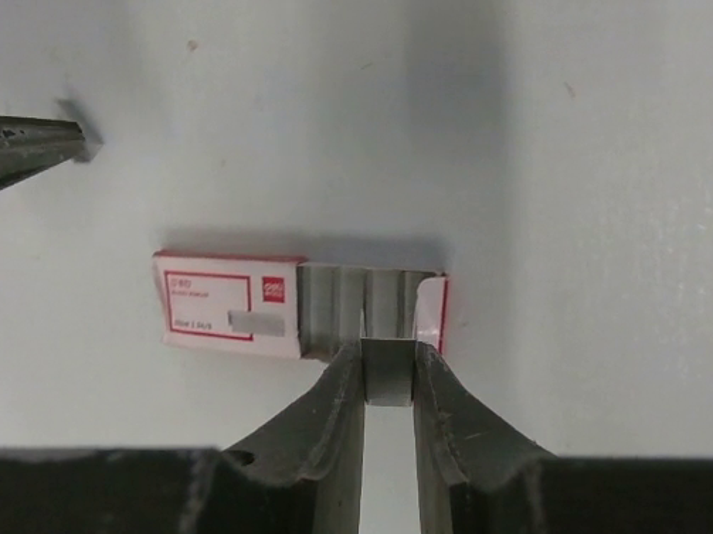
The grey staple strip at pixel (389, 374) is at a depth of 135 millimeters.
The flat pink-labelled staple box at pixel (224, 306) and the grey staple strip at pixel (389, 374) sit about 111 millimeters from each other.
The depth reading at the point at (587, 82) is 174 millimeters.
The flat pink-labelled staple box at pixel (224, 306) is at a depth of 227 millimeters.
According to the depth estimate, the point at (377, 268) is 207 millimeters from the camera.
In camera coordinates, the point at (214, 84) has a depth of 226 millimeters.
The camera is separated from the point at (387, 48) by 197 millimeters.
